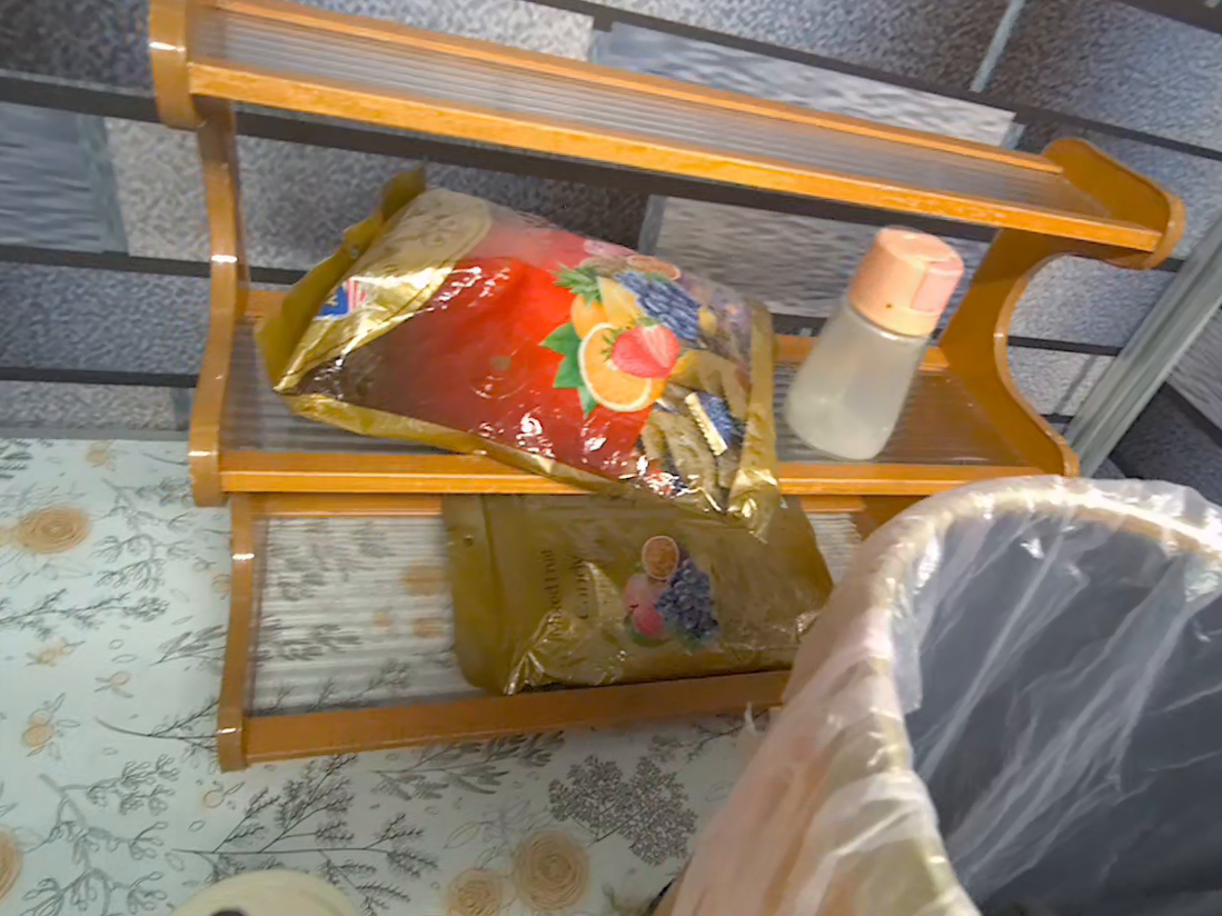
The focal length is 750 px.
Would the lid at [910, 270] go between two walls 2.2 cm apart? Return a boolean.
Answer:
false
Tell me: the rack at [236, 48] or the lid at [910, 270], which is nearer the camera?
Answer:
the rack
